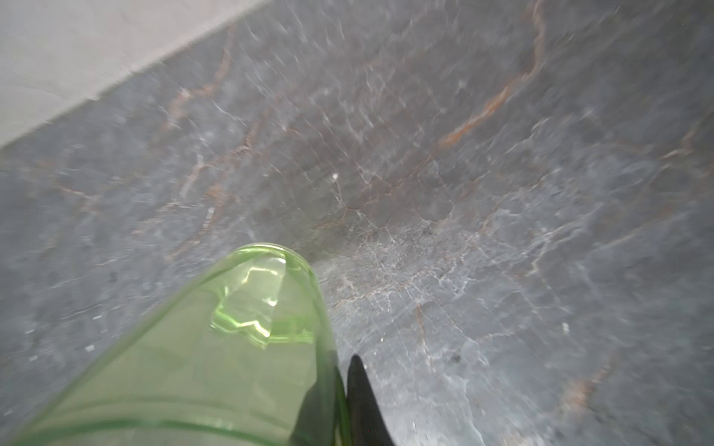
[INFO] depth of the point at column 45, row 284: 24.9cm.
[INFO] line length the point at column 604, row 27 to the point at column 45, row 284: 50.4cm.
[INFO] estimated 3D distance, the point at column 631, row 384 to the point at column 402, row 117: 20.7cm.
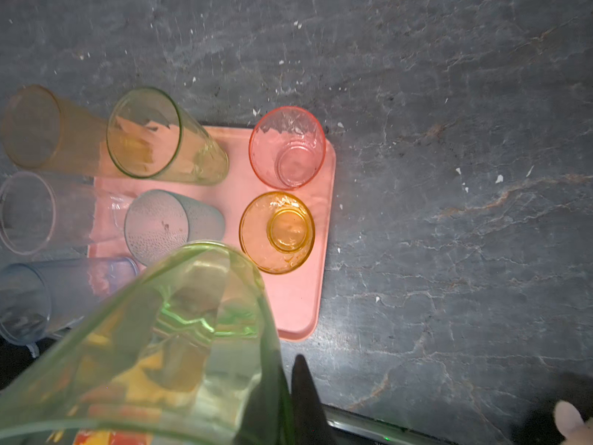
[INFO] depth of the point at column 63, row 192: 26.3cm.
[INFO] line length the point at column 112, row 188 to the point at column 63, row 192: 14.2cm.
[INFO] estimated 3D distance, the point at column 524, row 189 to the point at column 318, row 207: 25.2cm.
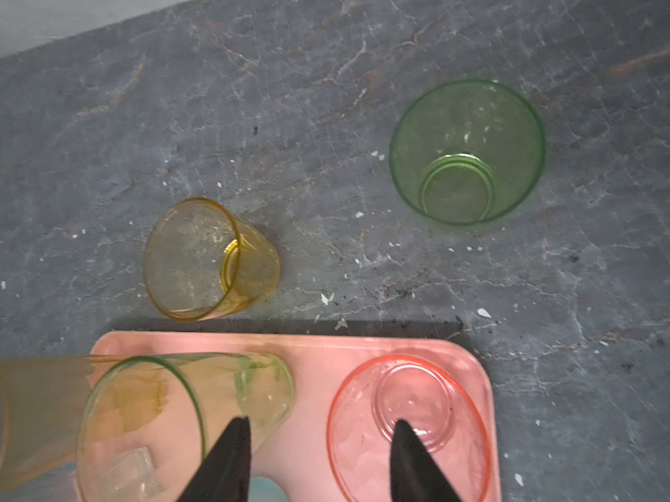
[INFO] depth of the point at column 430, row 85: 30.8cm.
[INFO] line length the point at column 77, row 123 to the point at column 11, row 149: 12.8cm.
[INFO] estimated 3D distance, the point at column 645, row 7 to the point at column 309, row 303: 33.9cm.
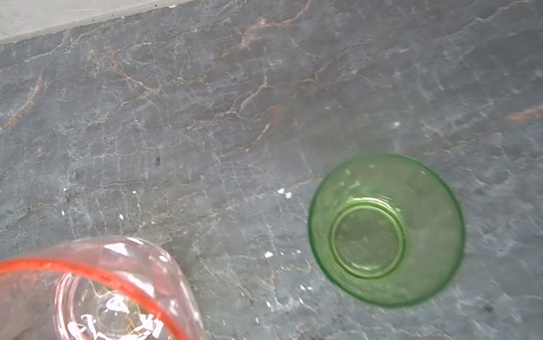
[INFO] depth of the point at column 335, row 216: 30.8cm.
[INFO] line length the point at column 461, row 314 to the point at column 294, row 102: 20.6cm.
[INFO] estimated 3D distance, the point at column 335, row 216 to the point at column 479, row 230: 10.3cm.
